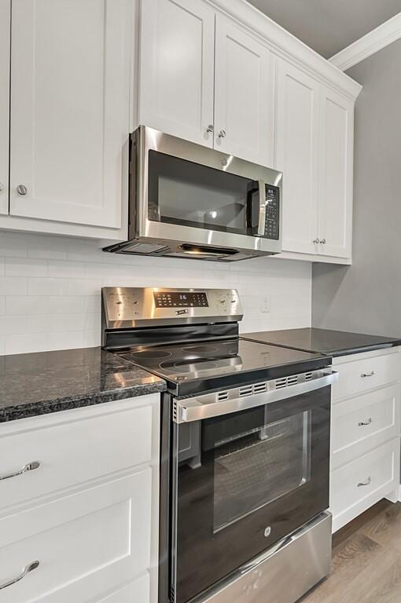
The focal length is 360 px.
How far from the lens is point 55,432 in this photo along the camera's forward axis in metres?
0.92

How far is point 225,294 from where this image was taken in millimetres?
1968

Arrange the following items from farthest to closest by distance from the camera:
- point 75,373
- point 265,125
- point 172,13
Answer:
point 265,125, point 172,13, point 75,373

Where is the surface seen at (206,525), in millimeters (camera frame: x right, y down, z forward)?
(19, 712, 1135)

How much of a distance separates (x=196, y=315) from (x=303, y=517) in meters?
0.99

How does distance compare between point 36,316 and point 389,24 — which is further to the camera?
point 389,24

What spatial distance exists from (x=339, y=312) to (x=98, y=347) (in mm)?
1606

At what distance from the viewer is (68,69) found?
3.97ft

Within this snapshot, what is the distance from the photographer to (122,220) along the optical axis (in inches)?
52.8

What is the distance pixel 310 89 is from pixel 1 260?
183 centimetres

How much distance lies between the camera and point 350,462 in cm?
177

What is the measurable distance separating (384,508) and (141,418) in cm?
177

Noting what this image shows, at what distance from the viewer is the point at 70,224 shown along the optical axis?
125 cm

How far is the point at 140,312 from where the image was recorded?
64.3 inches

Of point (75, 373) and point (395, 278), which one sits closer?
point (75, 373)

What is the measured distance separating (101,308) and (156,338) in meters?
0.29

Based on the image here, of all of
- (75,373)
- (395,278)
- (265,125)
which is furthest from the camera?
(395,278)

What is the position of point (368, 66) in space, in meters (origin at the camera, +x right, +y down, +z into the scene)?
(1.04, -1.46, 2.22)

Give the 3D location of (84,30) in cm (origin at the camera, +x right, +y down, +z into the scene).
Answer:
(-40, -94, 124)

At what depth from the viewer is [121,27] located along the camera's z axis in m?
1.31

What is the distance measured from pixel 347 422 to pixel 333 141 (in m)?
1.62

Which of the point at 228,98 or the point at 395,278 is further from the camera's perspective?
the point at 395,278

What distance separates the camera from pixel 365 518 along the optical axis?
195cm
